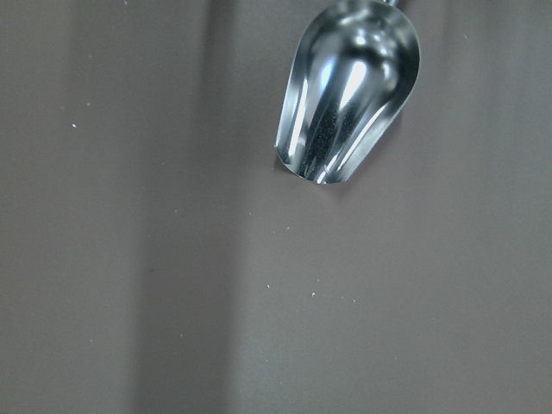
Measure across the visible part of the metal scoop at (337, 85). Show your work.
True size ≈ 9.3 cm
Opposite edges: (291, 70), (401, 107)
Size in the image = sqrt((401 - 291)^2 + (107 - 70)^2) = 116 px
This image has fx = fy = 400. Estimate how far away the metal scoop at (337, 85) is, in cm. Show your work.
Distance from the camera = focal length * true size / size in the image = 400 * 9.3 / 116 = 32.1 cm
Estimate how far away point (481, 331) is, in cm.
35.2
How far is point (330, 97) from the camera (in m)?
0.327
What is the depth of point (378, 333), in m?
0.355
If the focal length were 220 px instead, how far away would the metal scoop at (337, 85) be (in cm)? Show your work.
Distance from the camera = focal length * true size / size in the image = 220 * 9.3 / 116 = 17.6 cm
